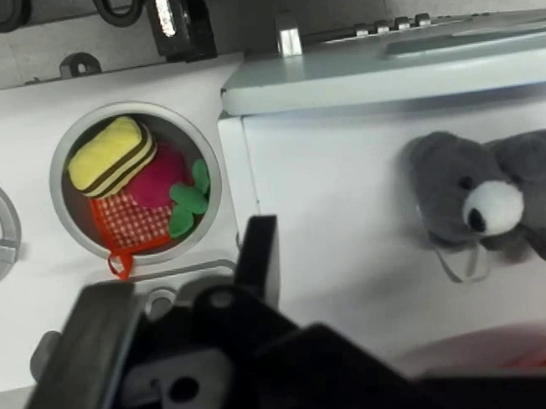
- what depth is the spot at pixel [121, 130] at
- 598 mm
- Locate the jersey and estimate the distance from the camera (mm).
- No jersey in view, so I can't say.
